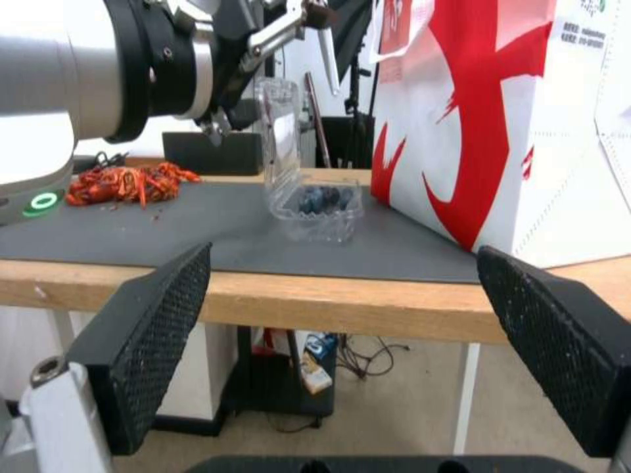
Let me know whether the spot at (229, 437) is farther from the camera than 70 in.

no

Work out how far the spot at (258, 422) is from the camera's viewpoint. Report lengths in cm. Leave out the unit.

120.3

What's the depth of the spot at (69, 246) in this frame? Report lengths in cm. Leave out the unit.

35.2

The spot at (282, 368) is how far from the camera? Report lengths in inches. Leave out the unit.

53.4

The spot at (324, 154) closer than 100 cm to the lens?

no

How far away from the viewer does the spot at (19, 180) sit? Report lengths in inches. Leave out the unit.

5.3

